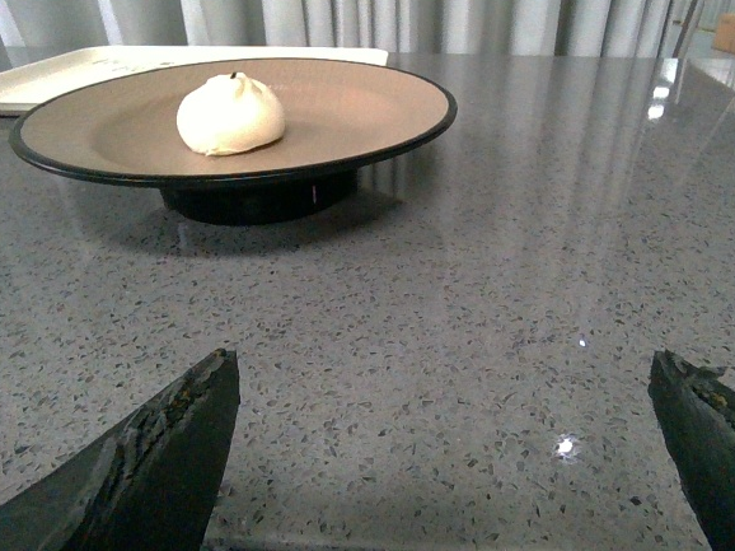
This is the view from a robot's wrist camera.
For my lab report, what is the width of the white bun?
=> 5.7 cm
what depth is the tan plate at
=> 33.2 cm
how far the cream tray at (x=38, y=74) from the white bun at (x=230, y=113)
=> 40.5 cm
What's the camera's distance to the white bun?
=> 26.2 cm
